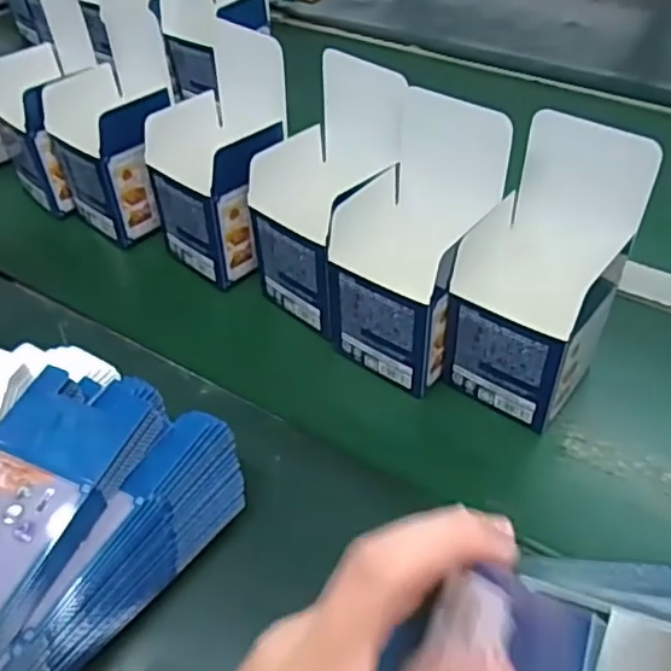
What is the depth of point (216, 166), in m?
0.52
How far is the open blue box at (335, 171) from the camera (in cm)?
53.0
